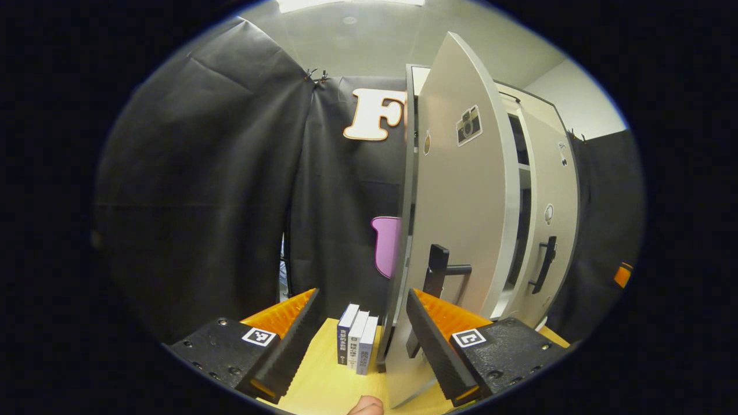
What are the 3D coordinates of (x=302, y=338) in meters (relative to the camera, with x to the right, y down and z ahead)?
(-0.039, 0.087, 0.078)

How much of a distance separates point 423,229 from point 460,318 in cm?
21.0

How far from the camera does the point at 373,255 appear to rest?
0.696 m

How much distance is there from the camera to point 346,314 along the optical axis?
489 mm

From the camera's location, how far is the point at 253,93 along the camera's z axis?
1.236 ft

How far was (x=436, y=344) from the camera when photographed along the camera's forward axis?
0.063 m

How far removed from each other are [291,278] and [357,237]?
13.48 inches

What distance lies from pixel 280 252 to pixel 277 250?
26 mm

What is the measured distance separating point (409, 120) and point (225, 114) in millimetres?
456

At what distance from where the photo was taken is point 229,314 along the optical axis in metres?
0.334

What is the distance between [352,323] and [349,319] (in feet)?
0.059

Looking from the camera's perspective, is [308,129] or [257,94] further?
[308,129]

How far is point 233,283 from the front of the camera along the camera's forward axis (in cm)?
38.1

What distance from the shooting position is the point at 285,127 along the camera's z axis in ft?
1.888

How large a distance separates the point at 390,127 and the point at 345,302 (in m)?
0.843

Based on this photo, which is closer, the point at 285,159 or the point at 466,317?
the point at 466,317

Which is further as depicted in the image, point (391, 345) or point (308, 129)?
point (308, 129)

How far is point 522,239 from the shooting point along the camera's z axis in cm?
51.8

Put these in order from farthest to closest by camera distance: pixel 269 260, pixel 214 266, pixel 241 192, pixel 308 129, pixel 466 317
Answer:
pixel 308 129 → pixel 269 260 → pixel 241 192 → pixel 214 266 → pixel 466 317

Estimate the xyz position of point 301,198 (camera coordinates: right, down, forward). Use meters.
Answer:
(-0.255, -0.038, 0.672)

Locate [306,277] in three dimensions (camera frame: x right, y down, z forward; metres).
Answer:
(-0.253, 0.321, 0.670)

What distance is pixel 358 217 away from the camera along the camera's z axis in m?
0.700

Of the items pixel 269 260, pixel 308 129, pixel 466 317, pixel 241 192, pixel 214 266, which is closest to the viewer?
pixel 466 317
